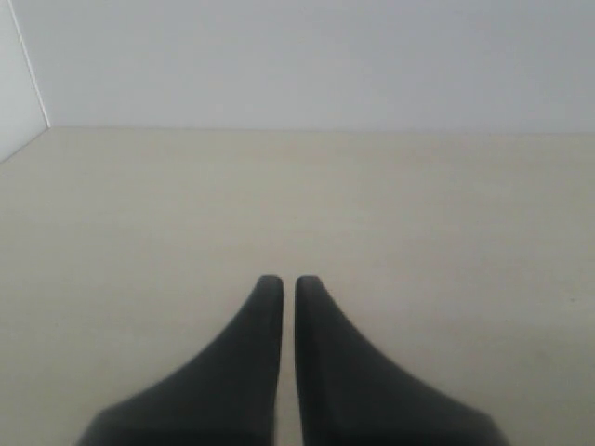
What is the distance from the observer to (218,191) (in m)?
0.56

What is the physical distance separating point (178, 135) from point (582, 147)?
0.57 m

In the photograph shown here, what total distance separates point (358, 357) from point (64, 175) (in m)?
0.62

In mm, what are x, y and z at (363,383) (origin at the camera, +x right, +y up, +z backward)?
(10, -27, -68)

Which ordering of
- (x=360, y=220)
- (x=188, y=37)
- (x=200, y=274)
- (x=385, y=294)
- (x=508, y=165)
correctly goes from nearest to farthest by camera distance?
(x=385, y=294)
(x=200, y=274)
(x=360, y=220)
(x=508, y=165)
(x=188, y=37)

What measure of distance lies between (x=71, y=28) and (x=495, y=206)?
0.61m

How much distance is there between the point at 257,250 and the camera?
45.3 cm

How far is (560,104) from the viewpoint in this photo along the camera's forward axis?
25.31 inches

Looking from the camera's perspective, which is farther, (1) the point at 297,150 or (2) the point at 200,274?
(1) the point at 297,150

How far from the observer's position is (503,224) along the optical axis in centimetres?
47.6

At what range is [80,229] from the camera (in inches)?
19.54

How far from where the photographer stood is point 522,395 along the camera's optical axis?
30.8 centimetres

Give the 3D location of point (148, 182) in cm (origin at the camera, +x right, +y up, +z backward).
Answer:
(-18.6, 2.5, -58.0)

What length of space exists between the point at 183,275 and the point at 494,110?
49.3 cm

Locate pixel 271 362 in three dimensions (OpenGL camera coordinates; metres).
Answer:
(-0.004, -0.027, -0.077)

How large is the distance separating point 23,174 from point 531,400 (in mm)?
624

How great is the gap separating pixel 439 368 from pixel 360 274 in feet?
0.37

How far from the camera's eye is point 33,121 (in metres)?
0.71

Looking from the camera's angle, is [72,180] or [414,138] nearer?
[72,180]

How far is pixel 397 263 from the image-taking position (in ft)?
1.41

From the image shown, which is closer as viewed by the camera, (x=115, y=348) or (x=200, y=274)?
(x=115, y=348)

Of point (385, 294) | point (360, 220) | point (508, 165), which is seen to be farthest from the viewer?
point (508, 165)

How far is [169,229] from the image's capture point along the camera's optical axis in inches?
19.29
